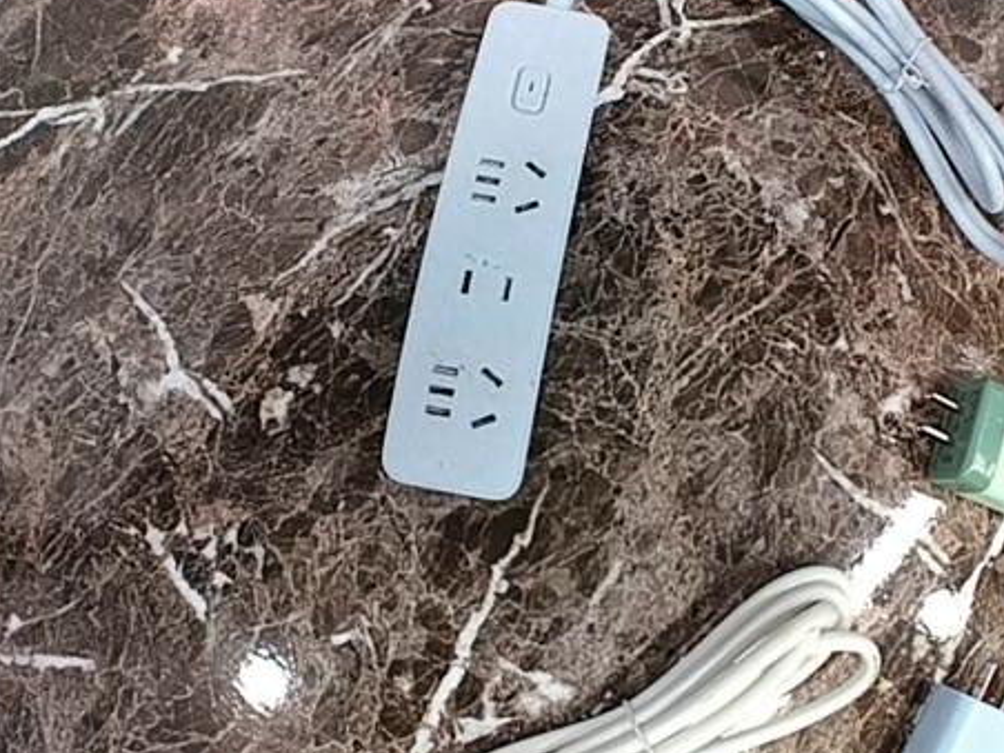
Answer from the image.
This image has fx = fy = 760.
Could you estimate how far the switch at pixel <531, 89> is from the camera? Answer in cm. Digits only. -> 23.8
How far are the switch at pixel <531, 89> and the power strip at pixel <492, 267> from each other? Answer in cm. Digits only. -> 6.4
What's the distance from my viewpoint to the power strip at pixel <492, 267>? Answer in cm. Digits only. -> 23.4
